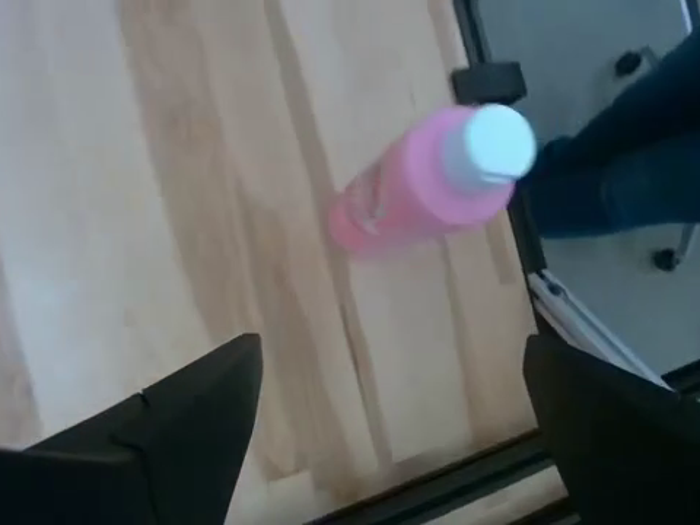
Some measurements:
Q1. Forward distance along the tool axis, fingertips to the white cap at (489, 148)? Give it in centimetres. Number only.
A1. 6.9

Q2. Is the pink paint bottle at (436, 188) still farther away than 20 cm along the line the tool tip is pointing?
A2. No

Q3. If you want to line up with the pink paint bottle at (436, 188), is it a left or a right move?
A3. right

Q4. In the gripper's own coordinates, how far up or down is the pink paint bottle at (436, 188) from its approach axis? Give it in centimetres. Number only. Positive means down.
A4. -2.2

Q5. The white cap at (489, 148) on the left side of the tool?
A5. No

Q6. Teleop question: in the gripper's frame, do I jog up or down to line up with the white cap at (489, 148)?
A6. up

